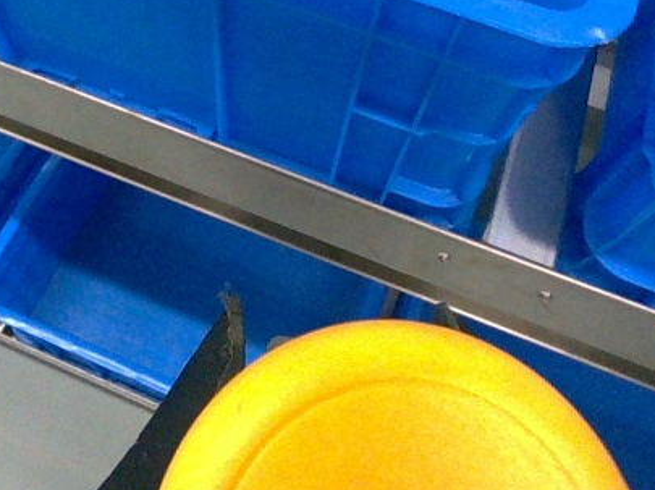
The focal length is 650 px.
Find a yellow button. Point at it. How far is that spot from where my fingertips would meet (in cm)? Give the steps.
Where the fingertips would meet: pixel (333, 331), depth ≈ 10.1 cm
Yellow button: pixel (395, 453), depth ≈ 6.8 cm
Forward = object depth - fingertip depth = 6.8 - 10.1 = -3.3 cm
Right of the fingertips ≈ 0.4 cm
Down from the fingertips ≈ 0.6 cm
Total distance = √(forward² + right² + down²) = √((-3.3)² + 0.4² + 0.6²) = 3.4 cm
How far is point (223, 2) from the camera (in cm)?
25.9
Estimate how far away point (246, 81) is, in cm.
30.1
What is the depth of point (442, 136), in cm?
27.9
